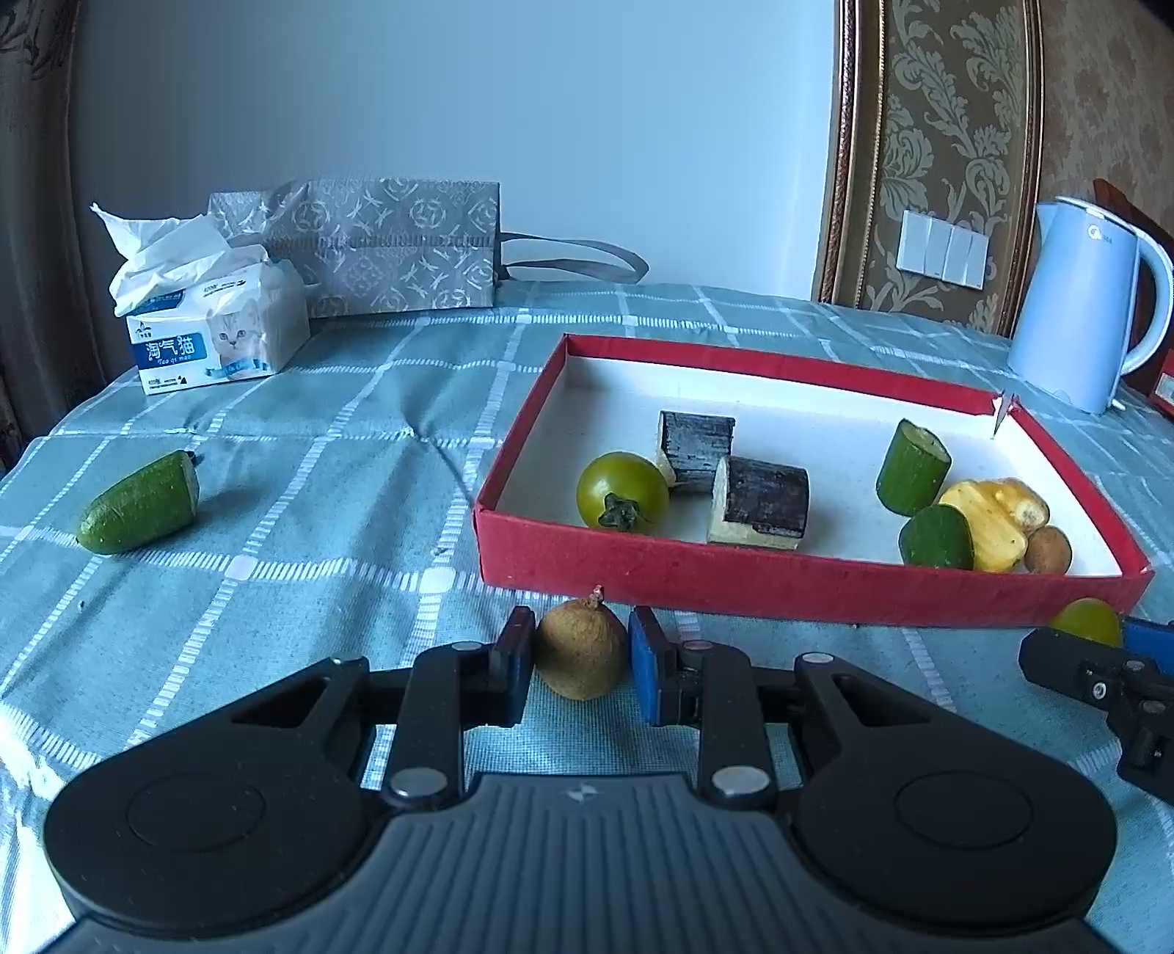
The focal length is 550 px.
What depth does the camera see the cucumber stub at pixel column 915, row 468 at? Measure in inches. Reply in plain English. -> I'd say 8.9 inches.
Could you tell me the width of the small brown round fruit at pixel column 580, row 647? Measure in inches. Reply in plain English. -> Somewhere near 0.9 inches.
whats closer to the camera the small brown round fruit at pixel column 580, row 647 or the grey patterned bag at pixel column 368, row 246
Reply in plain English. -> The small brown round fruit is nearer.
